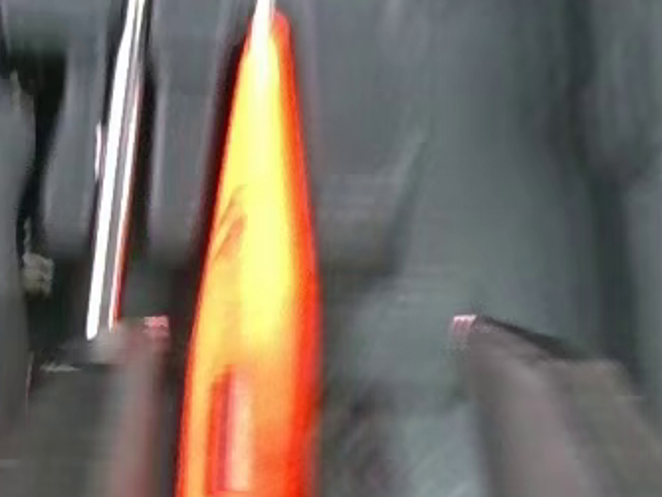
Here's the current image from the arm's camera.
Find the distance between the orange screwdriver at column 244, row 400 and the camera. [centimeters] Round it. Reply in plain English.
The estimated depth of the orange screwdriver at column 244, row 400 from the camera is 11 centimeters.
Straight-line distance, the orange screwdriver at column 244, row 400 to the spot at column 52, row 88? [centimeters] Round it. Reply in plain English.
The real-world distance between the orange screwdriver at column 244, row 400 and the spot at column 52, row 88 is approximately 6 centimeters.
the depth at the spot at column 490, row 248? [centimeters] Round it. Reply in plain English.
From where the picture was taken, the spot at column 490, row 248 is about 14 centimeters away.
